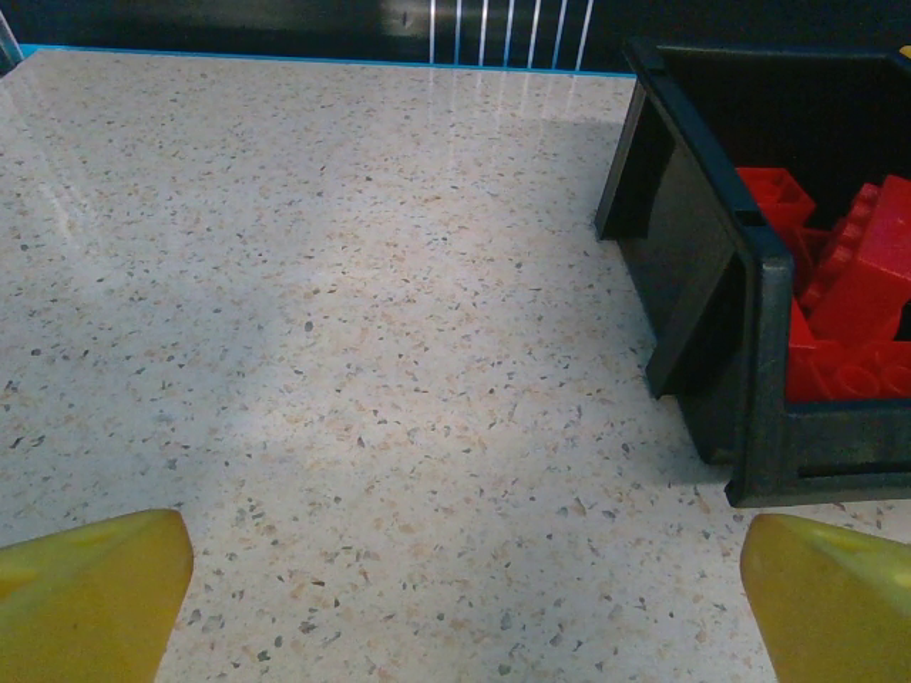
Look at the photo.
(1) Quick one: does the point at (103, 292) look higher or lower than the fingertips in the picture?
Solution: higher
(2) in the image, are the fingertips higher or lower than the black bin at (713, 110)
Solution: lower
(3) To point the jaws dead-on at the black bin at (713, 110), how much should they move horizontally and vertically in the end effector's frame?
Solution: right: 4.2 inches, up: 2.1 inches
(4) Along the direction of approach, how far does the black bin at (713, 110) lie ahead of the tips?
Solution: 7.6 inches
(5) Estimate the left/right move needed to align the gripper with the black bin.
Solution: right: 4.2 inches
